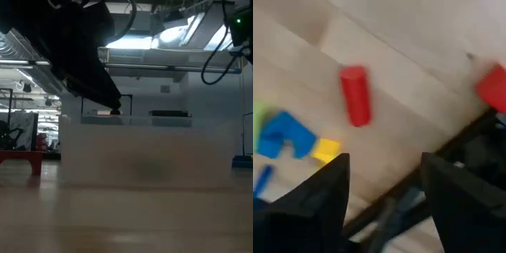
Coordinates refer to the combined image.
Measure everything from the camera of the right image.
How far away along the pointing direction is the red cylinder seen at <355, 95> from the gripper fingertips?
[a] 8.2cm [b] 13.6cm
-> [b] 13.6cm
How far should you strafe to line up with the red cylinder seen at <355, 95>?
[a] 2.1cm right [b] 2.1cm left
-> [b] 2.1cm left
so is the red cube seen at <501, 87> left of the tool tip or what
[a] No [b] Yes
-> [a] No
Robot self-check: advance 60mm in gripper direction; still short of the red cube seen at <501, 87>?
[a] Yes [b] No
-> [a] Yes
